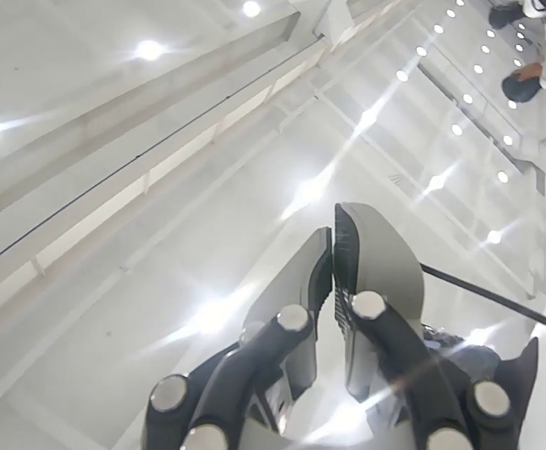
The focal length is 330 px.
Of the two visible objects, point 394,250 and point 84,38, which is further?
point 84,38

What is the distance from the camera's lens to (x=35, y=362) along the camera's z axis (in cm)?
286.7

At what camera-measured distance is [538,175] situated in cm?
531.6

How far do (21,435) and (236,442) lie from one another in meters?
3.625

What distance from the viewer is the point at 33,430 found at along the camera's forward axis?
105.86 inches

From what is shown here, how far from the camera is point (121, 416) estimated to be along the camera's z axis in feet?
9.308

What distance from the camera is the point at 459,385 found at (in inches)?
2.75

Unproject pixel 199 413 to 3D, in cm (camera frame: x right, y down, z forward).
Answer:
(-1.5, 3.9, 6.9)

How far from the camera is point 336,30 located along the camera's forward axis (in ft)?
16.048

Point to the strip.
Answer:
[513, 307]

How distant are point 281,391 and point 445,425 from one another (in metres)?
0.040

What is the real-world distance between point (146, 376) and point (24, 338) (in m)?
1.058

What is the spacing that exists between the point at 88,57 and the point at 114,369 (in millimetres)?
2933

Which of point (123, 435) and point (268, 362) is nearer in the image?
point (268, 362)

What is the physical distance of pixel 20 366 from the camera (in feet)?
9.297

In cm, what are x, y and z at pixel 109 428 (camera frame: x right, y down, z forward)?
(-132.4, 166.5, 278.9)

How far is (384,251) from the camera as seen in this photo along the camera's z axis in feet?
0.334

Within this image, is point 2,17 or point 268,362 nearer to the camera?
point 268,362
